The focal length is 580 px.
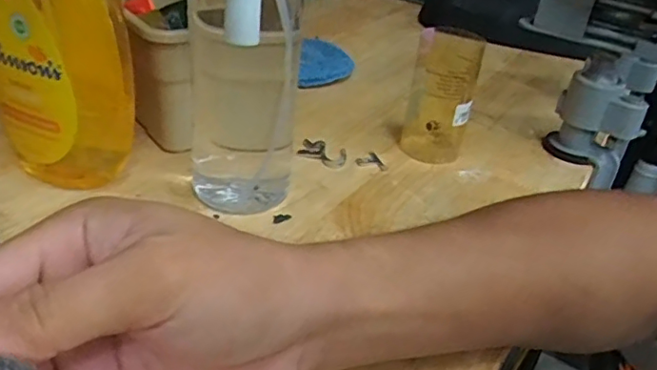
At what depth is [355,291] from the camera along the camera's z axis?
228 mm

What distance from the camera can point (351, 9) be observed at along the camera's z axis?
0.841 meters

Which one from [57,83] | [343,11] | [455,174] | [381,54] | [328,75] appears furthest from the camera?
[343,11]

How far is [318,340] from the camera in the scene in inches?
8.74

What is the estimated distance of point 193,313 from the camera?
180mm

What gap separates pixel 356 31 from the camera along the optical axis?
2.409 ft

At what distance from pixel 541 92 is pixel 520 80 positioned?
0.034 m

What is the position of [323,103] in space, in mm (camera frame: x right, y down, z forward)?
(-5, -77, 552)

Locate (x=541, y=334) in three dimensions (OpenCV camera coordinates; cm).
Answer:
(10.3, 7.2, 28.2)

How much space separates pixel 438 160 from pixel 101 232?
32.8 centimetres

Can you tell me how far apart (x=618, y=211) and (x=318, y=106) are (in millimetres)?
302

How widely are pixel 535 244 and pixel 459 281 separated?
0.050m

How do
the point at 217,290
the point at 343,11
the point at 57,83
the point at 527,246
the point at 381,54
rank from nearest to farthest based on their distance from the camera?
the point at 217,290
the point at 527,246
the point at 57,83
the point at 381,54
the point at 343,11

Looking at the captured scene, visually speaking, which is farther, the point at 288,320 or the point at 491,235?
the point at 491,235

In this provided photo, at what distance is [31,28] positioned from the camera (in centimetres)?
32.7

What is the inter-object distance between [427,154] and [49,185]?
28.5 centimetres

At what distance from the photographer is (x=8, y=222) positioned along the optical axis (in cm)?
35.5

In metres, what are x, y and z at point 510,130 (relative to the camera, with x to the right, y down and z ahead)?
(0.170, -0.051, 0.541)

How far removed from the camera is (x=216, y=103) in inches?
14.81

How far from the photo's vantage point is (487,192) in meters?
0.447

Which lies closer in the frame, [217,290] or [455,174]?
[217,290]

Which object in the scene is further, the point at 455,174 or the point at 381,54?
the point at 381,54

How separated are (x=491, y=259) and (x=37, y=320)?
18.4 centimetres
